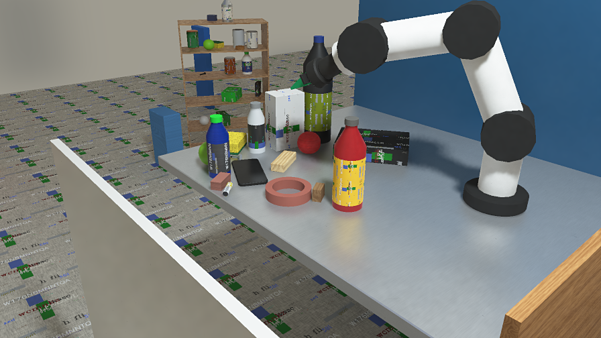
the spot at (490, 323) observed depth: 71.6 cm.
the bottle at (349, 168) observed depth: 98.9 cm.
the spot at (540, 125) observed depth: 129.2 cm.
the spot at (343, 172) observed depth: 99.6 cm.
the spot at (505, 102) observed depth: 95.3 cm.
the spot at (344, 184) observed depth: 100.6 cm.
